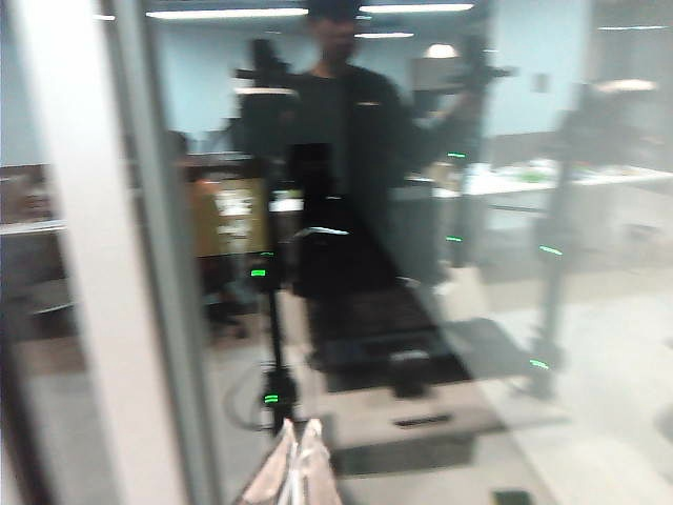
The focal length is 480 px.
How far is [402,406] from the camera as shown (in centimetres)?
114.1

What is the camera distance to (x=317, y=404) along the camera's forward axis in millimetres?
1164

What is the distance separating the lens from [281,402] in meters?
1.015

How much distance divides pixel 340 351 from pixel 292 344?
0.157 m

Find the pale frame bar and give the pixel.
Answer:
(96,274)

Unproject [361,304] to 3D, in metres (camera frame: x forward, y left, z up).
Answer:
(1.582, -0.052, -0.169)

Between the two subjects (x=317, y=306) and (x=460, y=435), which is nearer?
(x=460, y=435)

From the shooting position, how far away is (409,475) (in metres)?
0.977

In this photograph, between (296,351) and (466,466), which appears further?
(296,351)

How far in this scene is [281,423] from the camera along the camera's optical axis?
41.70 inches

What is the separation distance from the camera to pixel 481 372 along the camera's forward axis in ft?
3.962

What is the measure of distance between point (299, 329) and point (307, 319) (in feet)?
0.190

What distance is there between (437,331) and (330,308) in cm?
35.9

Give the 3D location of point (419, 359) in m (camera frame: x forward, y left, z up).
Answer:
(1.132, -0.174, -0.251)

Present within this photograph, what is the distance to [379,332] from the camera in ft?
4.620

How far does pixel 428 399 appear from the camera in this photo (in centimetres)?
116.3

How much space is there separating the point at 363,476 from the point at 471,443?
0.818ft
